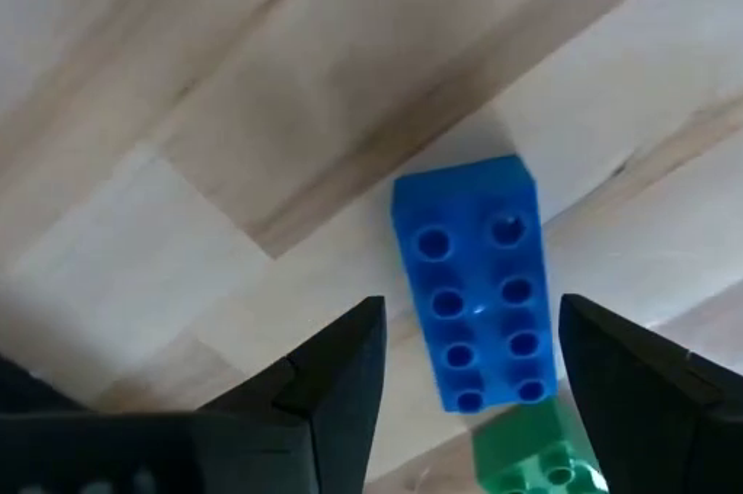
**If one arm comes in from the left edge of the photo and another from the right, which arm is nearer to the block at x=532, y=449, right or left? Return JSON.**
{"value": "right"}

**Measuring distance in pixels from the image's bottom edge, which of the block at x=532, y=449 or the small blue studded plastic brick at x=464, y=208 is farther? Return JSON.**
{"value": "the small blue studded plastic brick"}

**Suppose the image is rotated 180 degrees. Which of the small blue studded plastic brick at x=464, y=208 or the block at x=532, y=449 would end up nearer the top edge? Return JSON.**
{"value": "the block"}

